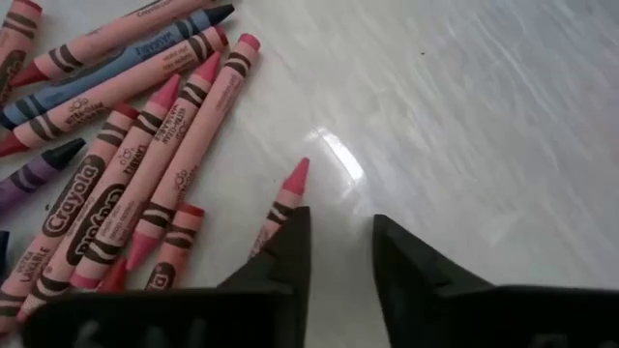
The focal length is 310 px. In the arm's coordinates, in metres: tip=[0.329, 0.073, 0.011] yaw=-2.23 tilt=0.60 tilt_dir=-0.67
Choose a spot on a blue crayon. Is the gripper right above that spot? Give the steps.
Blue crayon: at (33, 105)
Going straight down, the gripper lands at: (342, 228)
Offset right in the image ≈ -0.108 m
Offset up in the image ≈ 0.042 m
Image right, in the arm's axes = (cos(yaw), sin(yaw)) = (cos(-2.23), sin(-2.23)) = (-0.612, -0.790)
Image up, in the arm's axes = (-sin(yaw), cos(yaw)) = (0.790, -0.612)
Move = offset right × image right + offset up × image up = -0.108 × (-0.612, -0.790) + 0.042 × (0.790, -0.612) = (0.099, 0.060) m
Target = tip + move = (0.329, 0.073) + (0.099, 0.060) = (0.428, 0.133) m
Length of the move = √(0.099² + 0.060²) = 0.116 m
Lined up (within 0.02 m)? 0.116 ≥ 0.02, so no
